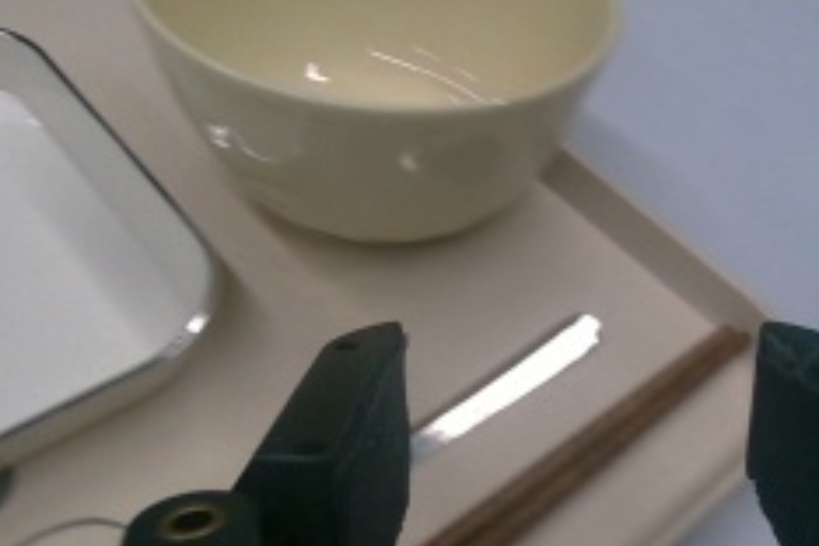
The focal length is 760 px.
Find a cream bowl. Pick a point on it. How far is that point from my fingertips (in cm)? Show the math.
Where the fingertips would meet: at (573, 376), depth ≈ 11.2 cm
Cream bowl: at (383, 43), depth ≈ 26.0 cm
Ahead = object depth − fingertip depth = 26.0 − 11.2 = 14.8 cm
Right of the fingertips ≈ -5.3 cm
Down from the fingertips ≈ -10.6 cm
Total distance = √(ahead² + right² + down²) = √(14.8² + (-5.3)² + (-10.6)²) = 19.0 cm
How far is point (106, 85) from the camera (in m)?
0.25
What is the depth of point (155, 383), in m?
0.18
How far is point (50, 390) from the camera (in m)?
0.18
